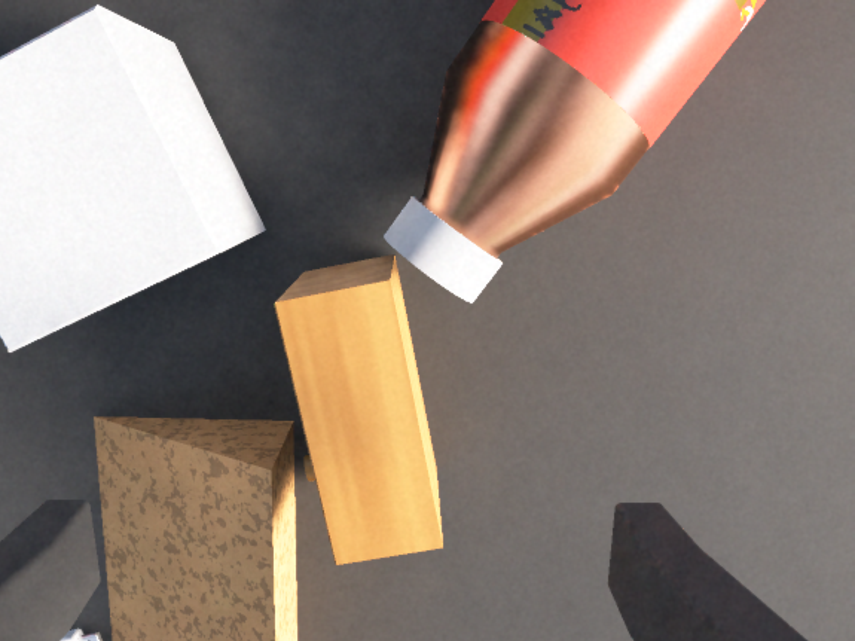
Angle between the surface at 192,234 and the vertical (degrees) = 90
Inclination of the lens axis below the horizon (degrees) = 78
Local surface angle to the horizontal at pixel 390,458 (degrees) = 0
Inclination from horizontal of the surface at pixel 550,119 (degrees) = 1
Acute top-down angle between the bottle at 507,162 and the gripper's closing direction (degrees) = 54
